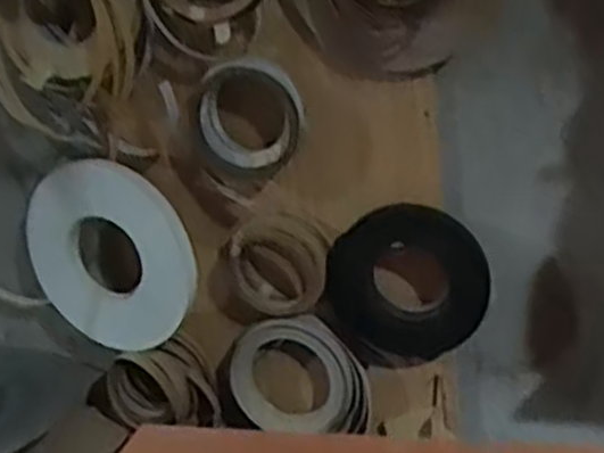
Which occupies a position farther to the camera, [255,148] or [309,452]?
[255,148]

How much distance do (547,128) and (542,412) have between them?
0.506m

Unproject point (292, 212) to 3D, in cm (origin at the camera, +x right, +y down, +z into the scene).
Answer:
(-1.5, -2.4, 145.2)

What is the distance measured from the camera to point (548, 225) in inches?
55.47

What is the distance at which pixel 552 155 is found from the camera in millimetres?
1370

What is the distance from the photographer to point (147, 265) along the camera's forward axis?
1618mm

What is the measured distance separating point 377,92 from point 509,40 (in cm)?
22.9

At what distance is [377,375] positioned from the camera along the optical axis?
4.967ft

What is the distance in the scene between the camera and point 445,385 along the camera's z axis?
1481 millimetres

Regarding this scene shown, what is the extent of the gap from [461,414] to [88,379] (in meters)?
0.739

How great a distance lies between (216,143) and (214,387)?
0.463 m

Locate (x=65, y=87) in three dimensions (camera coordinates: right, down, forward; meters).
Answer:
(-0.392, -0.231, 1.417)

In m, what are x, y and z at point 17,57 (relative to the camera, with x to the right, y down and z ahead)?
(-0.493, -0.293, 1.486)

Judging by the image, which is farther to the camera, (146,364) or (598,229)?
(146,364)

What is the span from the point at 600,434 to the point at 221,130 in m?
0.840

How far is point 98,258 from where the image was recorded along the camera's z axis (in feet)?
5.161

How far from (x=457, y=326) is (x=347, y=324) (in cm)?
19.1

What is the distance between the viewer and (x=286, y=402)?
1527 mm

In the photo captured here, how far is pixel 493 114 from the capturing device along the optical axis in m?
1.372

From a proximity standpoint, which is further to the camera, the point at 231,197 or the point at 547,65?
the point at 231,197

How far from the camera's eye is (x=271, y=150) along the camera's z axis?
1447mm
